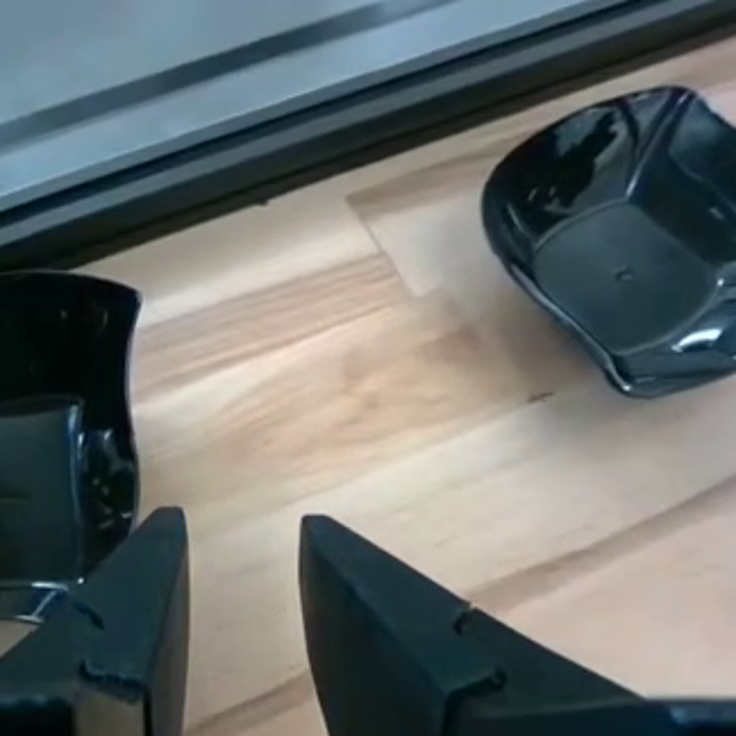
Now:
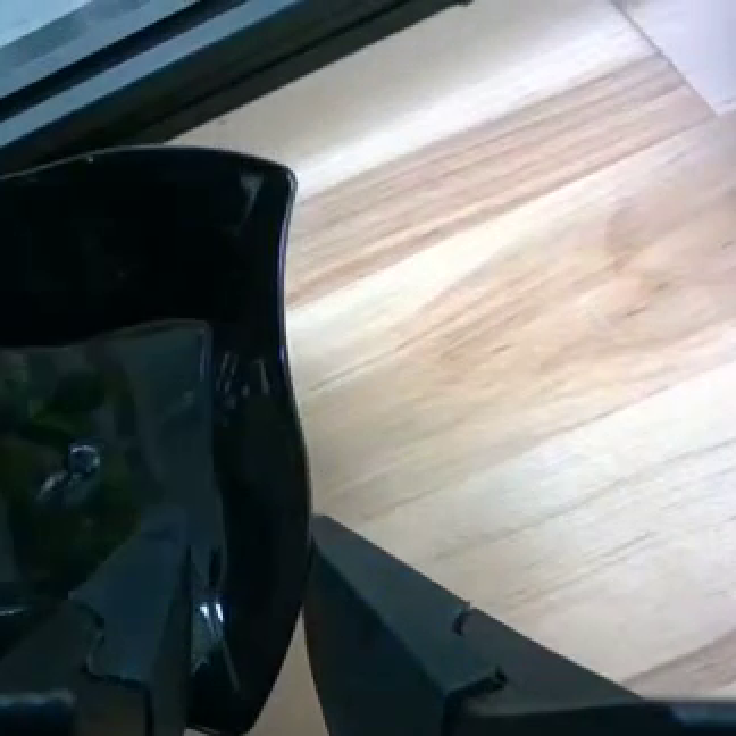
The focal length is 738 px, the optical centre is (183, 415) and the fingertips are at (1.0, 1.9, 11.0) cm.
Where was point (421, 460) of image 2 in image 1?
[215, 513]
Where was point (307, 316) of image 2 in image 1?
[141, 411]
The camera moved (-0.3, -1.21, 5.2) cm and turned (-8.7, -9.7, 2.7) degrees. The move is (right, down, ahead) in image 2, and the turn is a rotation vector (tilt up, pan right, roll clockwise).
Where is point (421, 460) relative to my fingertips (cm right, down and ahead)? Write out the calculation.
Match in image 1: (215, 513)
Lens distortion: small
With the camera's turn undone = (215, 513) rotated by (8.7, 9.7, -2.7) degrees = (344, 396)
Shift in x = 344 - 421 = -77 px
Pixels from centre = 344 - 183 = 161 px
Depth = (focal length * move right - pixels from centre * move ahead) / shift = (738 * (-0.3) - 161 * 5.2) / (-77) = (-221.4 - 837.2) / (-77) = -1058.6 / (-77) = 13.7 cm
Right of the camera = (x - centre x) * depth / focal length = (421 - 183) * 13.7 / 738 = 4.4 cm
Down from the camera = (y - centre y) * depth / focal length = (460 - 415) * 13.7 / 738 = 0.8 cm
From the fingertips = (right, down, depth) - fingertips = (4.4, 0.8, 13.7) - (1.0, 1.9, 11.0) = (3.4, -1.1, 2.7) cm
If I closed now, would that point be between the fingertips? no
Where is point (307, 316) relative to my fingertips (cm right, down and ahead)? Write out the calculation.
Match in image 1: (141, 411)
Lens distortion: small
With the camera's turn undone = (141, 411) rotated by (8.7, 9.7, -2.7) degrees = (264, 296)
Shift in x = 264 - 307 = -43 px
Pixels from centre = 264 - 183 = 81 px
Depth = (focal length * move right - pixels from centre * move ahead) / shift = (738 * (-0.3) - 81 * 5.2) / (-43) = (-221.4 - 421.2) / (-43) = -642.6 / (-43) = 14.9 cm
Right of the camera = (x - centre x) * depth / focal length = (307 - 183) * 14.9 / 738 = 2.5 cm
Down from the camera = (y - centre y) * depth / focal length = (316 - 415) * 14.9 / 738 = -2.0 cm
From the fingertips = (right, down, depth) - fingertips = (2.5, -2.0, 14.9) - (1.0, 1.9, 11.0) = (1.5, -3.9, 3.9) cm
If I closed now, would that point be between the fingertips? no
